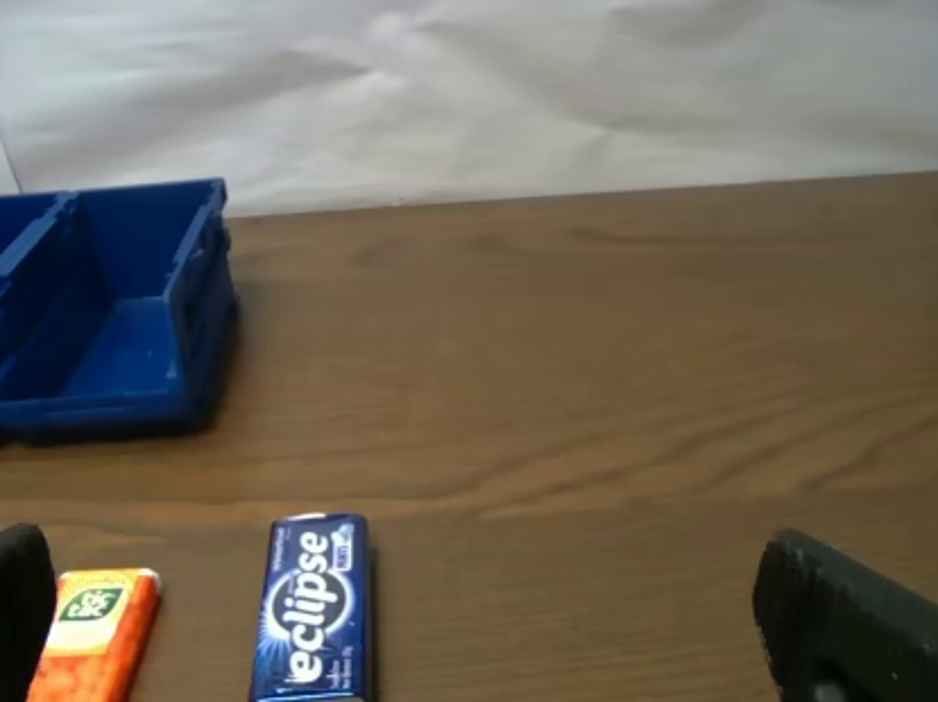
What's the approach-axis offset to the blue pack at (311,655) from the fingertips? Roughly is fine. 0.09 metres
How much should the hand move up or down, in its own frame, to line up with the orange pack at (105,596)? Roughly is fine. down 0.16 metres
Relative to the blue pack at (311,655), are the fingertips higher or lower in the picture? higher
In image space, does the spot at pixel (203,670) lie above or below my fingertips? below
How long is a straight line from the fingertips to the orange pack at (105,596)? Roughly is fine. 0.23 metres
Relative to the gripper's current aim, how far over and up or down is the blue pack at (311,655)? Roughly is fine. left 0.03 metres, down 0.15 metres
